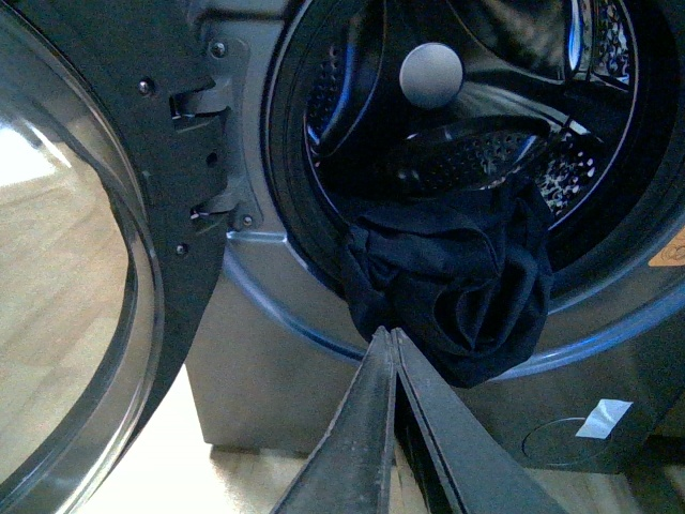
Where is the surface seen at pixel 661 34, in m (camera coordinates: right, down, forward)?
(0.257, -0.184, 0.342)

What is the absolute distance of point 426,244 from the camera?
0.418 metres

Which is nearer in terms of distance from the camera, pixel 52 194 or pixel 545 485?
pixel 52 194

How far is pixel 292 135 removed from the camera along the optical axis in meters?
0.373

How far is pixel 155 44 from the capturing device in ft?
0.867

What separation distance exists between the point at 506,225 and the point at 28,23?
0.432 metres

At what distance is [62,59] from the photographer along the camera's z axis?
0.700ft

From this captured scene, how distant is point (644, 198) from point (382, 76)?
0.474 metres

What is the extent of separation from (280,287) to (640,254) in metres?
0.366

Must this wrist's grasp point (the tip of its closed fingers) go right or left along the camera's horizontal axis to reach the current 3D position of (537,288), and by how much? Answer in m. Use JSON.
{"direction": "right", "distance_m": 0.186}

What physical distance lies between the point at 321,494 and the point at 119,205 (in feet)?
0.661

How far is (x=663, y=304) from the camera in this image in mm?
444

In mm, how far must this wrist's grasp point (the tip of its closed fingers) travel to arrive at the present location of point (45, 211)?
189

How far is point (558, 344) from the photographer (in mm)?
495

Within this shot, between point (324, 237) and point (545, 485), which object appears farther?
point (545, 485)

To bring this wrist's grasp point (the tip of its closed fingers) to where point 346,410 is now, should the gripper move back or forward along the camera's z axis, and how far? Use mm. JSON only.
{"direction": "back", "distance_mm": 31}

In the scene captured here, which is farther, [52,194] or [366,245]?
[366,245]

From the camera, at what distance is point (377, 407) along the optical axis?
7.2cm

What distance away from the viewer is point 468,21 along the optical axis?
0.694 meters

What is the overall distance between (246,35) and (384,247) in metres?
0.221

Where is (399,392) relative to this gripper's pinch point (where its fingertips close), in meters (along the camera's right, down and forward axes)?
(0.001, 0.006, -0.022)

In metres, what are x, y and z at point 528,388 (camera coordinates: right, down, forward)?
(0.233, 0.156, 0.532)

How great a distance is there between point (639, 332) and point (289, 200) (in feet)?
1.331

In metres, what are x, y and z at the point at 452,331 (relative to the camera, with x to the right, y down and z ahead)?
(0.102, 0.063, 0.397)

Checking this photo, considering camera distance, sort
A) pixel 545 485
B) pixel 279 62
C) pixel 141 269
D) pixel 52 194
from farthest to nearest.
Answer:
1. pixel 545 485
2. pixel 279 62
3. pixel 141 269
4. pixel 52 194

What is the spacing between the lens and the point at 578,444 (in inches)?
23.56

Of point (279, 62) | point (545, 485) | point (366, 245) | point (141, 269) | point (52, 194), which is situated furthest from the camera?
point (545, 485)
